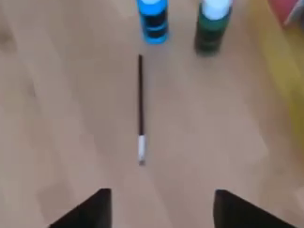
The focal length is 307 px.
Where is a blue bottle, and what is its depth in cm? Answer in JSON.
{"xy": [153, 10], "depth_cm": 32.1}
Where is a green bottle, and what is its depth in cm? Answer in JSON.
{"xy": [211, 19], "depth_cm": 30.3}
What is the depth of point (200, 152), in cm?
36.3
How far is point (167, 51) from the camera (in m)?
0.39
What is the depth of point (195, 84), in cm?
37.6
